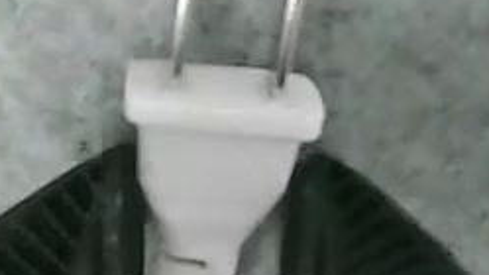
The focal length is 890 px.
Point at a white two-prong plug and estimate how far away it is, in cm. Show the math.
Pixel: (224, 128)
Opposite edges: (137, 168), (299, 145)
Apparent span = √((299 − 137)² + (168 − 145)²) = 164 px
True span ≈ 2.2 cm
Depth = focal length × true span ÷ apparent span = 890 × 2.2 ÷ 164 = 11.9 cm
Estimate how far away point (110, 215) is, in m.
0.117
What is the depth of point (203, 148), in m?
0.118
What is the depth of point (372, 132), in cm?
14.2
